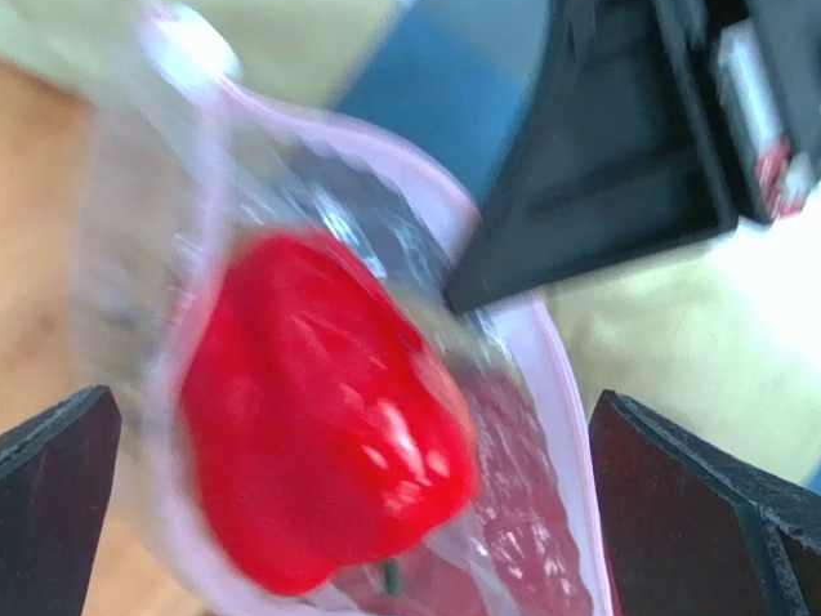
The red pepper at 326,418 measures 7.1 cm across.
